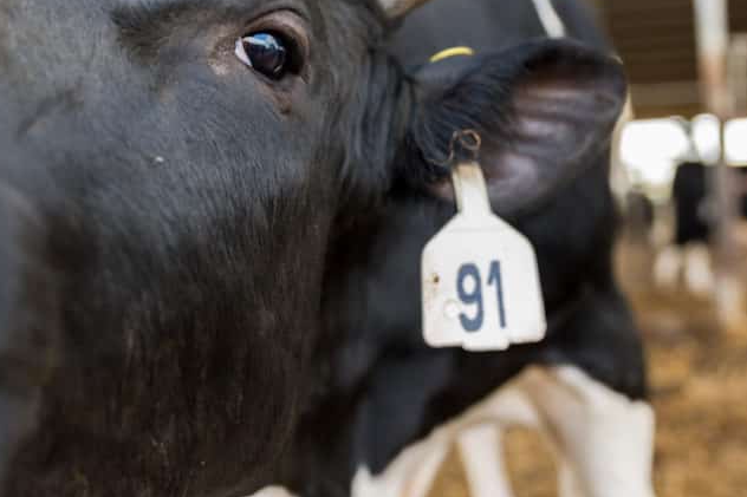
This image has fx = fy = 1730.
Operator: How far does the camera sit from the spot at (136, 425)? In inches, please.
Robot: It's about 31.0 in away.
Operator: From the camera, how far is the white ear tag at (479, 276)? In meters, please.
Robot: 0.962 m from the camera.
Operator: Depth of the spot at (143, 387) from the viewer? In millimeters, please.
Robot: Maybe 786 mm.
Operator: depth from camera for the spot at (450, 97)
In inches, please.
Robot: It's 40.6 in away.
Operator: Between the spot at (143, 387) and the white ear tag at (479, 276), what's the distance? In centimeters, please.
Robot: 25.0 cm or so.
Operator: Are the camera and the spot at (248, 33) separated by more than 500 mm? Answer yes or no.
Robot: Yes
